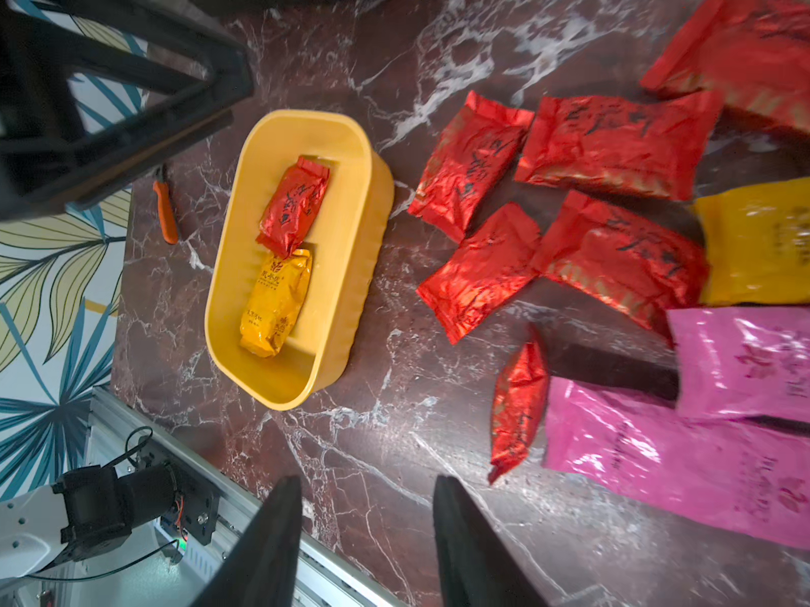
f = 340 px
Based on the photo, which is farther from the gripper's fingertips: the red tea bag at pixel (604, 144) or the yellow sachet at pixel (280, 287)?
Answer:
the yellow sachet
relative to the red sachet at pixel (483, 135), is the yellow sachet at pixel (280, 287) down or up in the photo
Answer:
down
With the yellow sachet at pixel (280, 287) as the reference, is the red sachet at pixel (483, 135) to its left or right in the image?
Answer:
right
